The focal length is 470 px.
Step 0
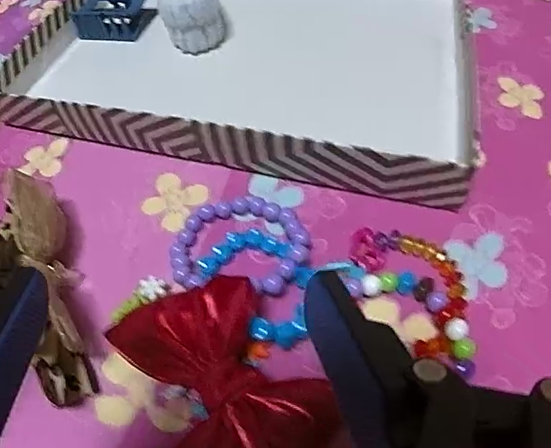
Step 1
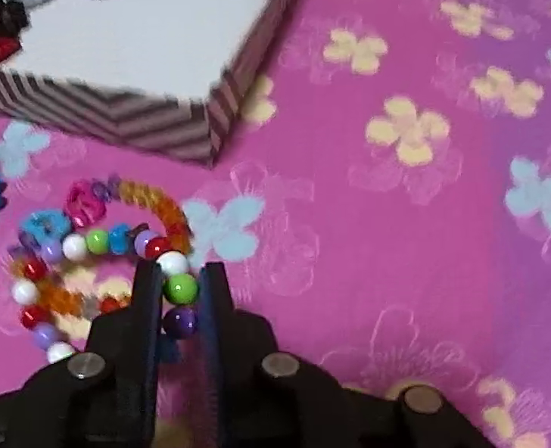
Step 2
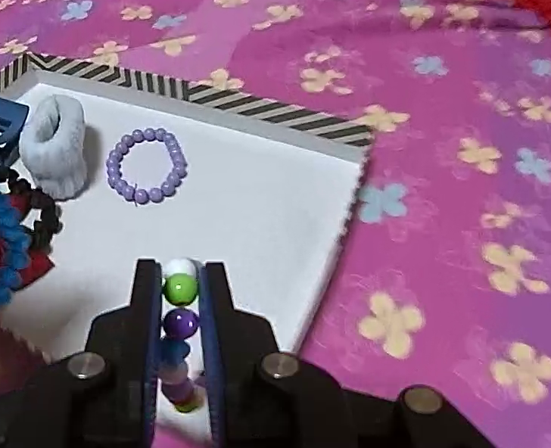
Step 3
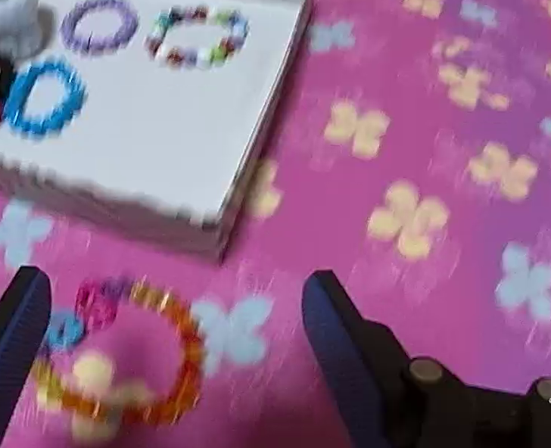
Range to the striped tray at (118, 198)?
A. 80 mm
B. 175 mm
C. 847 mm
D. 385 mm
B
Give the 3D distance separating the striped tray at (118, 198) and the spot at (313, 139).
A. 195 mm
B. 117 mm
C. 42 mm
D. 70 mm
B
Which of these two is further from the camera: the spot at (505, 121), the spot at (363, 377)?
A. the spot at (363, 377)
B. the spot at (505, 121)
B
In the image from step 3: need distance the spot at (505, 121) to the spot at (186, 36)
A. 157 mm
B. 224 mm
B
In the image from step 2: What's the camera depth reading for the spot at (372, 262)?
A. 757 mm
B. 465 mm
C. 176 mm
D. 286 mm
D
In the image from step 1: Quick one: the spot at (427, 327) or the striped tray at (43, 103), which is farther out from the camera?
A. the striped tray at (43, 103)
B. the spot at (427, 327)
A
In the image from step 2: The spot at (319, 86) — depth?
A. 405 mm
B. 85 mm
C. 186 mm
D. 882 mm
A
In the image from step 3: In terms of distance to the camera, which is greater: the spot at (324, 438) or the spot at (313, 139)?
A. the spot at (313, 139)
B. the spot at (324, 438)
A
